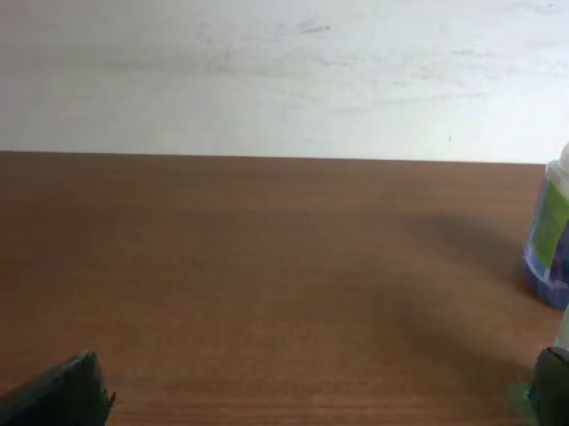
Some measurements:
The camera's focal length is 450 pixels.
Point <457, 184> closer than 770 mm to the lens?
yes
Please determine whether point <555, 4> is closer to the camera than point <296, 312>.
no
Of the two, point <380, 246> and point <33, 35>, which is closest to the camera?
point <380, 246>
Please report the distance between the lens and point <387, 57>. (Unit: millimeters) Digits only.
556
